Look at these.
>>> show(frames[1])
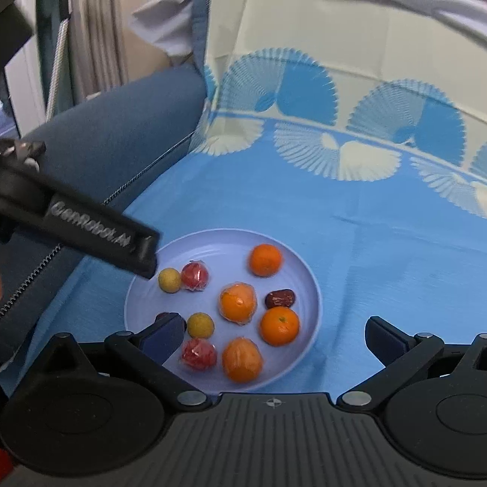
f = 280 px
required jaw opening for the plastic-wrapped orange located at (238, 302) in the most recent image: 3.8cm
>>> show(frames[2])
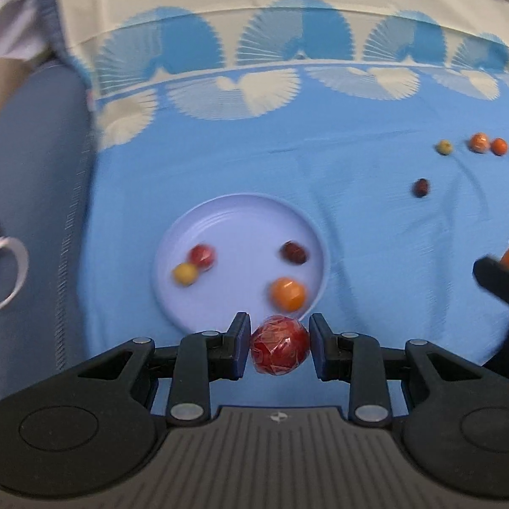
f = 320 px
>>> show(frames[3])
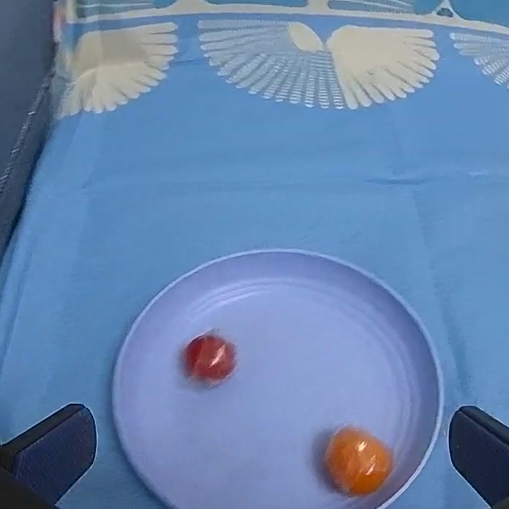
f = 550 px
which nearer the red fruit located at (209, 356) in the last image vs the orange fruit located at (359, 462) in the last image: the orange fruit
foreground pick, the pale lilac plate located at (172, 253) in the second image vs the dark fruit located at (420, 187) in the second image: the pale lilac plate
